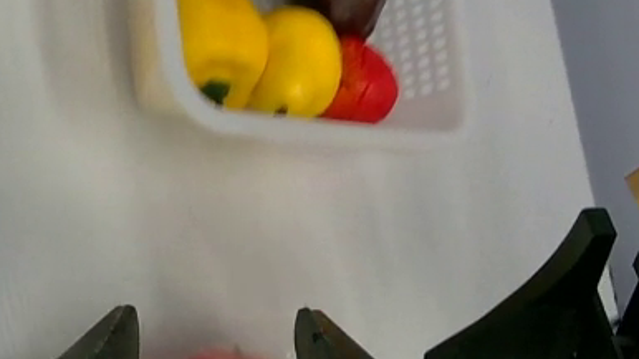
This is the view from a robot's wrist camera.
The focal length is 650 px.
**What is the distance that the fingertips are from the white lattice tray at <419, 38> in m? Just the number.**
0.406

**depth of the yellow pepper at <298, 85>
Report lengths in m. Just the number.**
0.396

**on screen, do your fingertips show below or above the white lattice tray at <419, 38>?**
below

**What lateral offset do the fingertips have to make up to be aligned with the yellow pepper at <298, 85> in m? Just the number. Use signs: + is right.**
0.043

